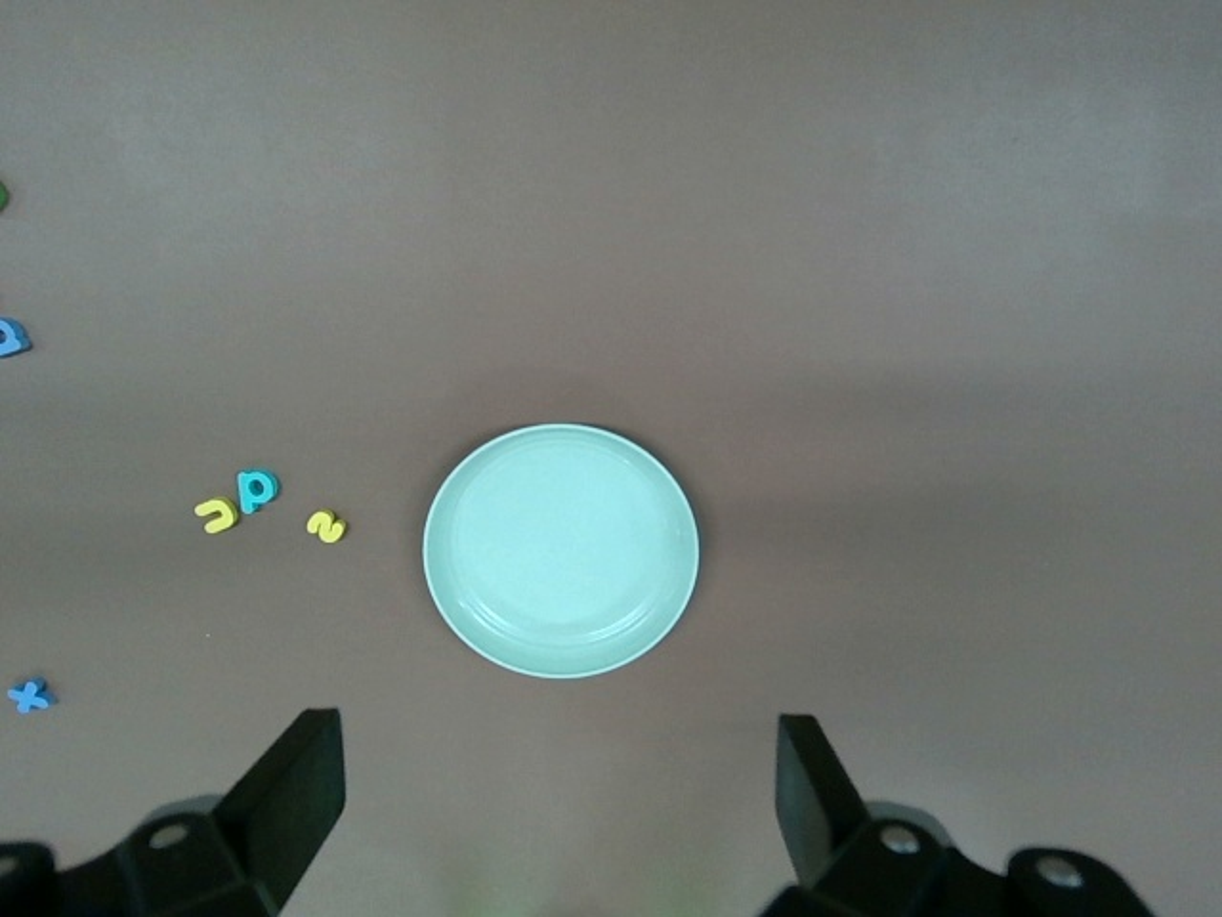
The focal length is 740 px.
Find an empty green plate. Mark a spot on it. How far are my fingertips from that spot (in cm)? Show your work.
Where the fingertips would meet: pixel (566, 730), depth ≈ 16.4 cm
Empty green plate: pixel (560, 551), depth ≈ 55.5 cm
Ahead = object depth - fingertip depth = 55.5 - 16.4 = 39.1 cm
Right of the fingertips ≈ -3.1 cm
Down from the fingertips ≈ 0.7 cm
Distance = √(ahead² + right² + down²) = √(39.1² + (-3.1)² + 0.7²) = 39.2 cm
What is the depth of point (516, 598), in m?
0.564
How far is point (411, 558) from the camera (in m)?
0.556
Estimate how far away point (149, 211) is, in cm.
48.1
